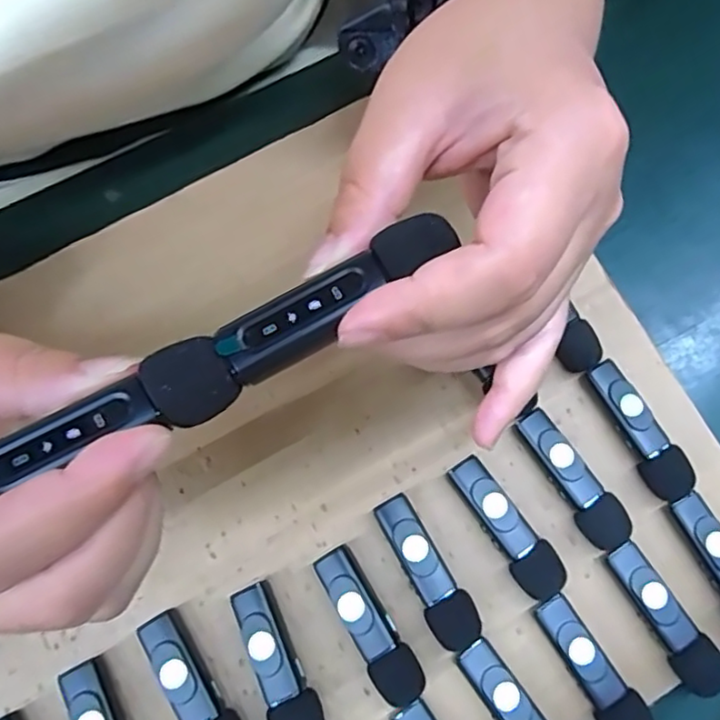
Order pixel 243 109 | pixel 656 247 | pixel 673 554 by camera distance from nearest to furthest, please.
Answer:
pixel 673 554, pixel 656 247, pixel 243 109

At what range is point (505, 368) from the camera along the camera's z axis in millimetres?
196

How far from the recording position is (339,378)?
11.10 inches

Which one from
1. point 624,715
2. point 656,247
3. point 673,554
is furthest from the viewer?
point 656,247

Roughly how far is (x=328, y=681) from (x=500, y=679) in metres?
0.07

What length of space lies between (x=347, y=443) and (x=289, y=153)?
0.14 meters

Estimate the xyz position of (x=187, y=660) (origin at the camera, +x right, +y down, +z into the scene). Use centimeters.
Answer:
(-6.4, 11.6, 24.6)

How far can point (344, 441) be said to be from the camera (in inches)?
10.80

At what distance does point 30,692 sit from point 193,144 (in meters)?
0.25

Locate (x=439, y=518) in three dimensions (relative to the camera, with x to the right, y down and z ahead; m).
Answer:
(0.036, 0.069, 0.263)

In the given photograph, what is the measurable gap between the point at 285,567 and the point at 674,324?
0.673 ft

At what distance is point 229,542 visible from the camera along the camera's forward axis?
0.27 metres

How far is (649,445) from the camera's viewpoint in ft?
0.81

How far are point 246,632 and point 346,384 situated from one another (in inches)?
4.26

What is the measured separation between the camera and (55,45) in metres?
0.23

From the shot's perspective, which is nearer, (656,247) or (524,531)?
(524,531)

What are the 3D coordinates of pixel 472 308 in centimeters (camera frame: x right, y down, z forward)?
(2.7, -1.2, 14.2)

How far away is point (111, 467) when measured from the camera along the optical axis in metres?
0.15

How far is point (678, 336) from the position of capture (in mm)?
272

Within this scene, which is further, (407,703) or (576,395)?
(576,395)

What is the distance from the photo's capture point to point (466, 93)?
0.16 metres

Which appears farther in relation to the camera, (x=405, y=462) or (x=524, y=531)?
(x=405, y=462)

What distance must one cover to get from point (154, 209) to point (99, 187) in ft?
0.10
